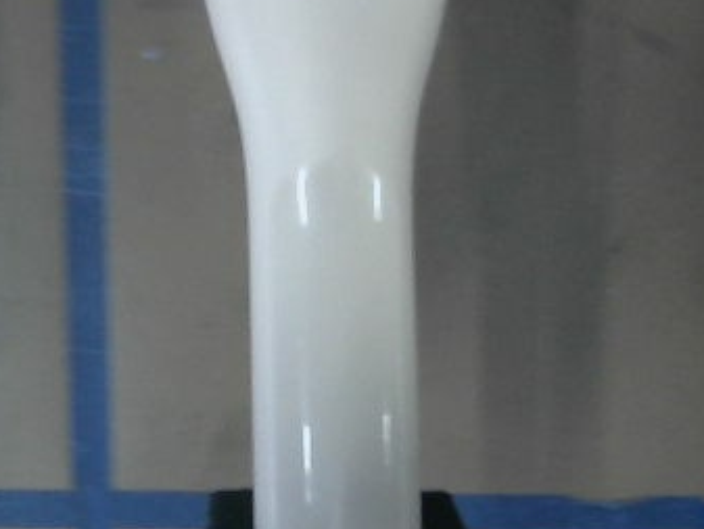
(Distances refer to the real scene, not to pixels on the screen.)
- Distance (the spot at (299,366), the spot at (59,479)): 144 mm
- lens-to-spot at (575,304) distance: 237 mm
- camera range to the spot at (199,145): 219 mm
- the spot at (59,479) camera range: 232 mm
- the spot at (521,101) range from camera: 225 mm
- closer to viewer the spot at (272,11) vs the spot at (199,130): the spot at (272,11)
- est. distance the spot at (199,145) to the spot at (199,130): 3 mm
